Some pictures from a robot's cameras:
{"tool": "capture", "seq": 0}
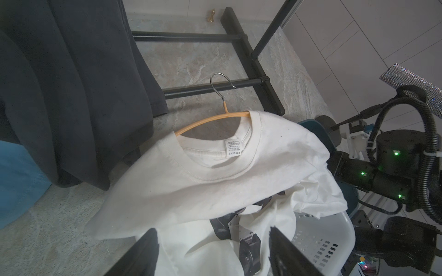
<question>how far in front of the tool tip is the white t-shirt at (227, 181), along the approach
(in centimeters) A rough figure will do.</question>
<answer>Approximately 11 centimeters.</answer>
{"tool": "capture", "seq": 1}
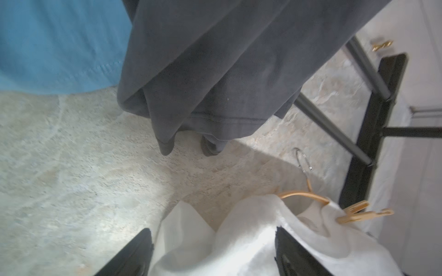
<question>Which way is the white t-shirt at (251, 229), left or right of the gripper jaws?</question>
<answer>That's right.</answer>
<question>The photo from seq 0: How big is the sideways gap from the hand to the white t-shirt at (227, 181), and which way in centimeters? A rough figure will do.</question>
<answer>2 centimeters to the right, more or less.</answer>
